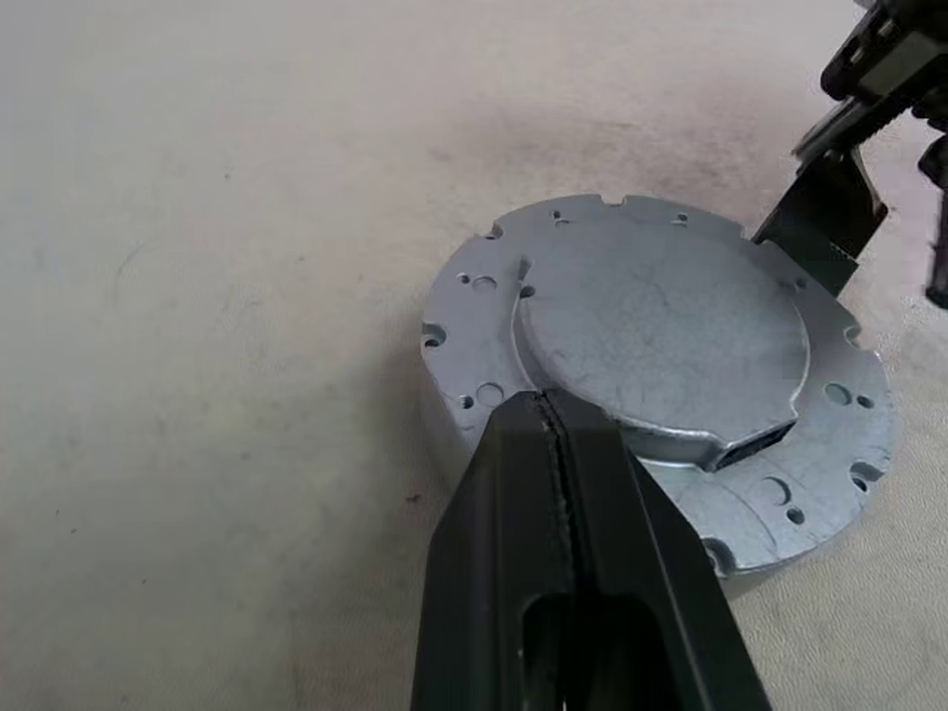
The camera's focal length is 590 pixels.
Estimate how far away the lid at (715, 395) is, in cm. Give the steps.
Real span: about 9.6 cm
Opposite edges: (441, 271), (886, 472)
Apparent span = sqrt((886 - 441)^2 + (472 - 271)^2) = 488 px
Depth = focal length * real span / apparent span = 590 * 9.6 / 488 = 11.6 cm
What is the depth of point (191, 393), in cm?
13.5
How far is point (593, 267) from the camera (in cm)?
12.9
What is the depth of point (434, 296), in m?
0.124
